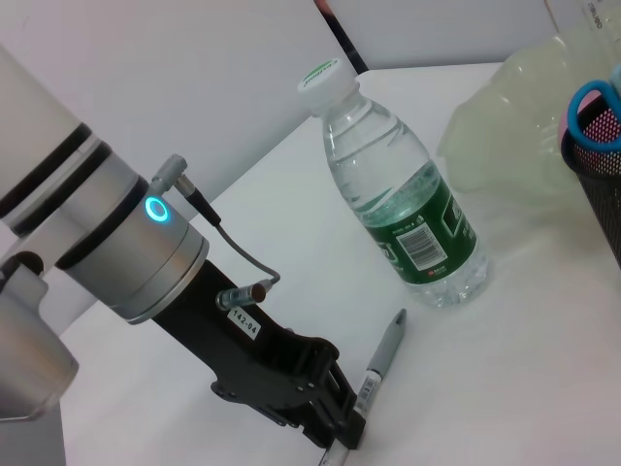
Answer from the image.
**Question:** Determine whether the bottle at pixel column 398, row 194 or the spot at column 515, row 230 is closer to the camera. Return JSON.
**Answer:** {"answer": "bottle at pixel column 398, row 194"}

**Question:** Check which of the spot at column 202, row 439 and the spot at column 170, row 392 is farther from the camera. Return JSON.
**Answer:** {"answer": "spot at column 170, row 392"}

**Question:** What is the Euclidean distance between the spot at column 515, row 230 and the bottle at pixel column 398, row 194 in millimetres? Return JSON.
**Answer:** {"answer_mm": 121}

**Question:** For the log: distance between the spot at column 551, row 353 and the spot at column 197, row 424 in millimetres? Return JSON.
**Answer:** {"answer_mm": 276}

**Question:** What's the camera depth reading for the spot at column 551, row 353 in millimetres? Return JSON.
**Answer:** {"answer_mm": 327}

**Question:** what depth is the spot at column 377, row 365 at
In millimetres, please. Return JSON.
**Answer:** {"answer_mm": 385}

**Question:** What's the length of the vector from the spot at column 202, row 439 to the spot at column 442, row 183 in millimetres? Return JSON.
**Answer:** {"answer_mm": 262}

